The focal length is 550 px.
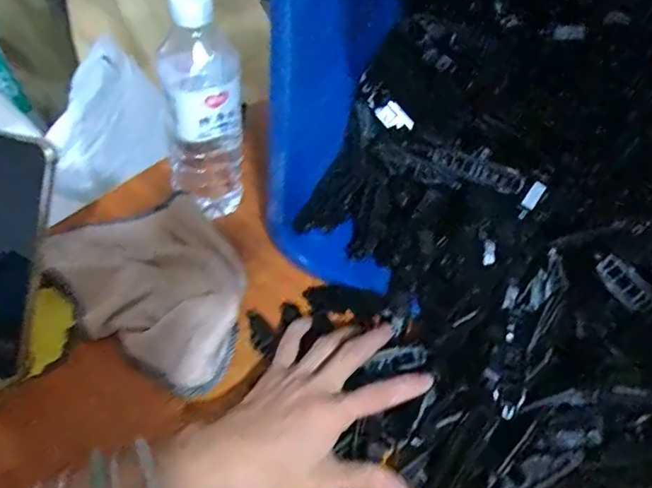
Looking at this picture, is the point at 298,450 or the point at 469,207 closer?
the point at 298,450

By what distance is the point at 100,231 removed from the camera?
1.612 feet

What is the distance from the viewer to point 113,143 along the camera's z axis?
727 mm

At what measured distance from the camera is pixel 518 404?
38.8cm

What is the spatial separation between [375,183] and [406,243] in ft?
0.20

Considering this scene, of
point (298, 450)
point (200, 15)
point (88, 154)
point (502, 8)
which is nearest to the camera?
point (298, 450)

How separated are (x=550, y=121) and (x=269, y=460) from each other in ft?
1.12

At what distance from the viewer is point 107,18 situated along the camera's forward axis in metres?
1.05

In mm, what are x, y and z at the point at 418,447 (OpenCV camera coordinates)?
(61, 135, 378)

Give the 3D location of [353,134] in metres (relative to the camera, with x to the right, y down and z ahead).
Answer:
(0.025, -0.102, 0.507)

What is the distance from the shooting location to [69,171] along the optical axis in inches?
26.77

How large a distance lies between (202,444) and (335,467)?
8.3 cm

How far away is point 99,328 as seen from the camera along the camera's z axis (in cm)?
42.7

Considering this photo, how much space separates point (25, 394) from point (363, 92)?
0.38m

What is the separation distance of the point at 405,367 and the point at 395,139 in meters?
0.21

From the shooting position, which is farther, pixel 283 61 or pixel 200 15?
pixel 200 15

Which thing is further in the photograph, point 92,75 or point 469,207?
point 92,75

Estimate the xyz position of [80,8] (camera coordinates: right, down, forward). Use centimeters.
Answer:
(-45.4, -43.9, 97.3)

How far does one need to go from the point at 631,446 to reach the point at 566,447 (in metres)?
0.04

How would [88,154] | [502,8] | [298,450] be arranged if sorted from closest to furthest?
[298,450]
[502,8]
[88,154]

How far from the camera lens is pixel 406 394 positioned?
0.38m

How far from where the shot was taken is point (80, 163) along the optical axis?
0.69m

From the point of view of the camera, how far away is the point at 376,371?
400 millimetres
